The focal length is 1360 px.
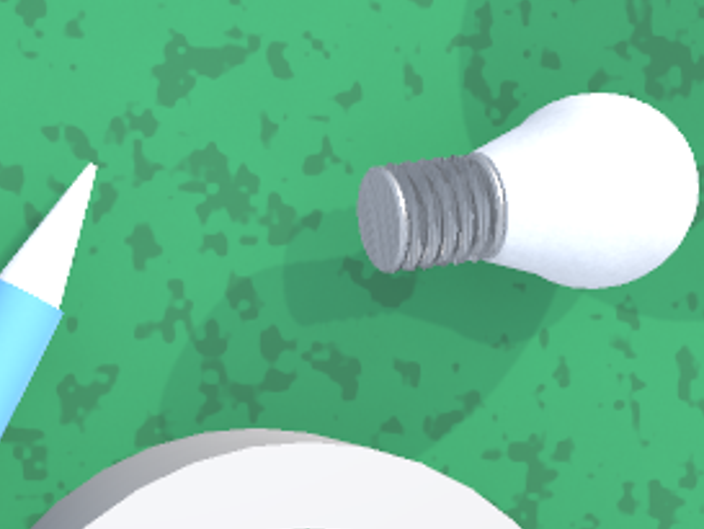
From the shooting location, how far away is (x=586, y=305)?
0.244 metres

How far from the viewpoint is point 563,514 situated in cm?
24.1

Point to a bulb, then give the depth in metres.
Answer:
(542,197), 0.213 metres

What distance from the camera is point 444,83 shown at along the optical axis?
236 mm

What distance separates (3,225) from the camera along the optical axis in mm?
207

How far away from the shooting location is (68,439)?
21.0 centimetres

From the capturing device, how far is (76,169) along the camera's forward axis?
21.2 cm
